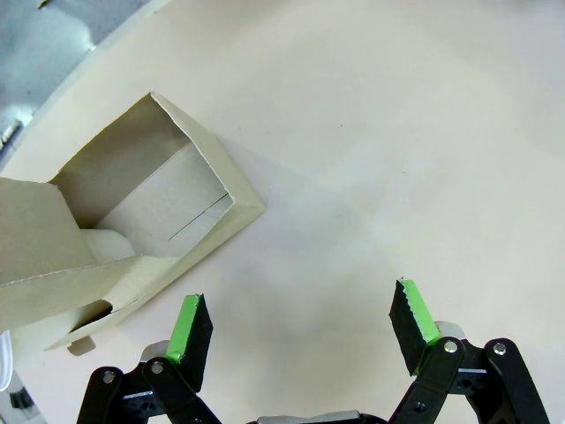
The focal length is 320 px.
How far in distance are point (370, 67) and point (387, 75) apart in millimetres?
16

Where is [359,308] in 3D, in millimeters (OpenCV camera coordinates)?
(58, 69, 230)

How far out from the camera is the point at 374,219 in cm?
23.3

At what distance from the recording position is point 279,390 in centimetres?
23.4

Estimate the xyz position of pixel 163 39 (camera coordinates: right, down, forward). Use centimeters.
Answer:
(-11.8, -17.6, 26.9)

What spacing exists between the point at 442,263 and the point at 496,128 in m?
0.125

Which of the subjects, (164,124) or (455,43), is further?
(455,43)

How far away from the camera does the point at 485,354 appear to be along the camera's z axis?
8.3cm

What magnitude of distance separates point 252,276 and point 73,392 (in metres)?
0.256

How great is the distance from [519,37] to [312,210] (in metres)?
0.279

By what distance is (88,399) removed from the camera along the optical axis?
7.2 centimetres

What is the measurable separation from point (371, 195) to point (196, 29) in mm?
224

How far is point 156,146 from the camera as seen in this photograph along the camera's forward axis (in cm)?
23.1

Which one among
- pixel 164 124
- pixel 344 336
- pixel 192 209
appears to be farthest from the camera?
pixel 192 209

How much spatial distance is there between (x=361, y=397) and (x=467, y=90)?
0.271m

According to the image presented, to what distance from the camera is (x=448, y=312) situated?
0.721 feet

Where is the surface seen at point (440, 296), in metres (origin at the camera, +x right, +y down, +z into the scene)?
(0.123, 0.061, 0.222)

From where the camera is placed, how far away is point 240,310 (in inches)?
9.54

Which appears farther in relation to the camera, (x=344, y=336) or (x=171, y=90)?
(x=171, y=90)

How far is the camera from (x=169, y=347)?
0.097 metres

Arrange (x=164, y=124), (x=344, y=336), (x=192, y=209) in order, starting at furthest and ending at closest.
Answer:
(x=192, y=209) → (x=344, y=336) → (x=164, y=124)

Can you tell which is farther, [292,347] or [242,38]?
[242,38]

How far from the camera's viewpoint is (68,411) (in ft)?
0.861
